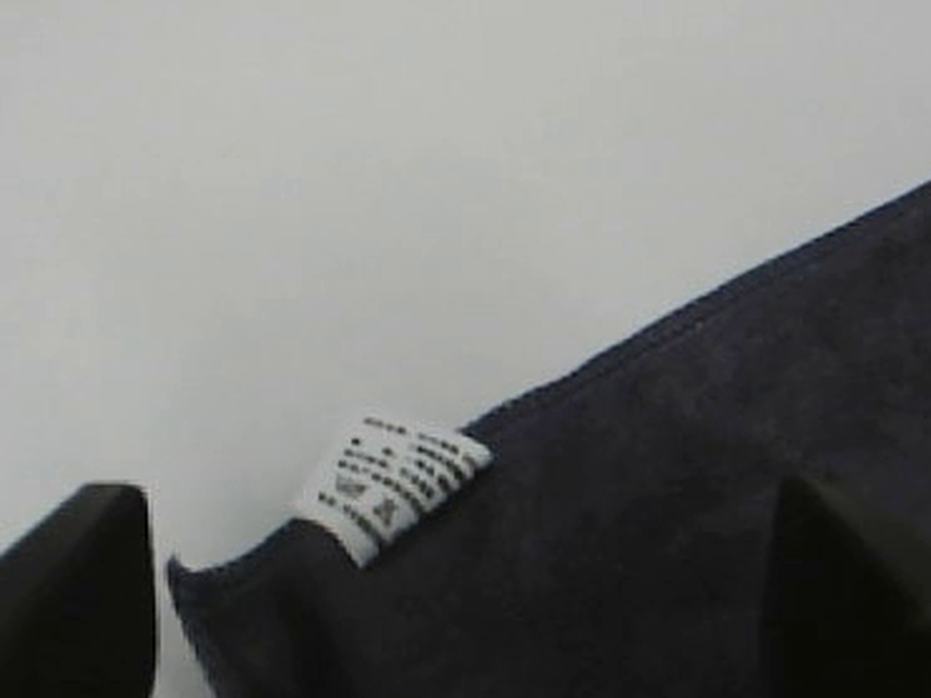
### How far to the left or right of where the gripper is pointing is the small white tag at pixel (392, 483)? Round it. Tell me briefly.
Approximately 1 cm to the left.

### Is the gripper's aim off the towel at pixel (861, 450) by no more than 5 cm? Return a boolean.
false

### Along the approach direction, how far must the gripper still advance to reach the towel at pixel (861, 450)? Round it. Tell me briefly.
Roughly 8 cm.

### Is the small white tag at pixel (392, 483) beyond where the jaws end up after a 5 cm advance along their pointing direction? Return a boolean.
true

